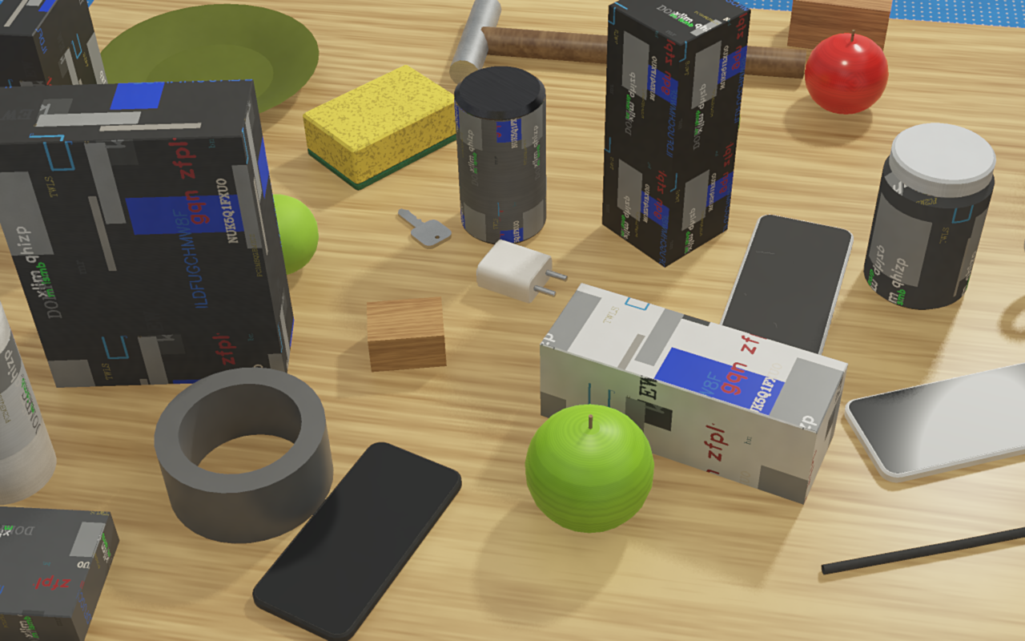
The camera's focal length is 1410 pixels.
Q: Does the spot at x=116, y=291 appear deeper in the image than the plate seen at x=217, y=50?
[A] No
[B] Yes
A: A
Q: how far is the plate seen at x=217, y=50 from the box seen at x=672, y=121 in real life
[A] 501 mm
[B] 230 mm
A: A
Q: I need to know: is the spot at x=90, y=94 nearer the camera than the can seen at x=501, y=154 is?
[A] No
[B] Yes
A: B
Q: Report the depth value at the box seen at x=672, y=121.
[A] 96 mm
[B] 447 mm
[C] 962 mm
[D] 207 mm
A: C
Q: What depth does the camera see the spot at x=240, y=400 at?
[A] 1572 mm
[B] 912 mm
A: B
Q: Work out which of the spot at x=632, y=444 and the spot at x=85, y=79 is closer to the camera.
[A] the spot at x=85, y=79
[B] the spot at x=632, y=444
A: B
